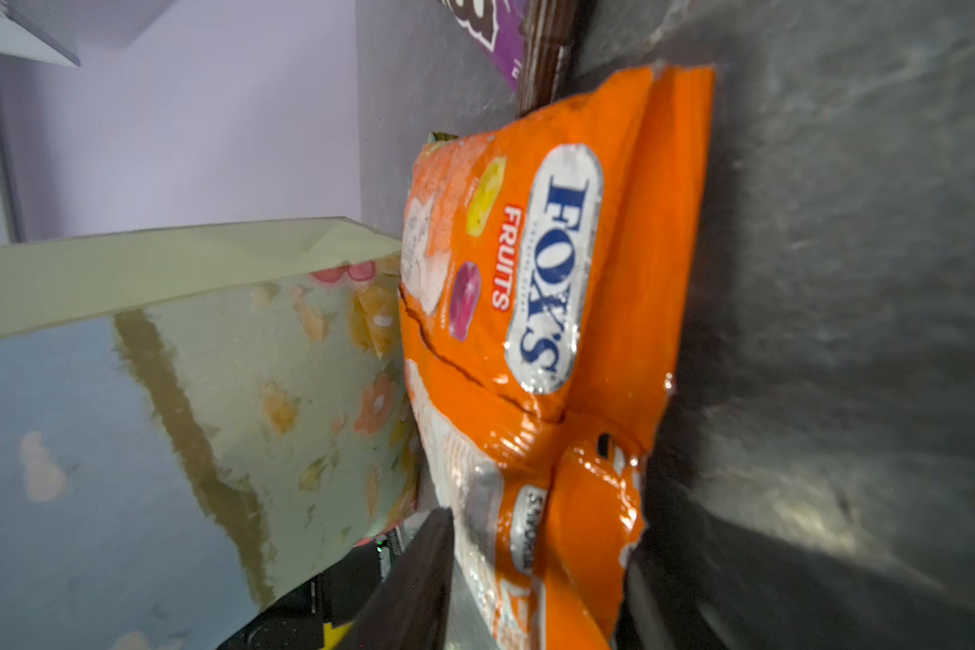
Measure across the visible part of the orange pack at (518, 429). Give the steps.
True size ~ 10.7 cm
Edge pixels: (488, 626), (569, 98)
Apparent size = sqrt((569 - 488)**2 + (626 - 98)**2) = 534 px
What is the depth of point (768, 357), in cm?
6.4
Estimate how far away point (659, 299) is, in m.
0.06
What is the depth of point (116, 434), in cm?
13.5
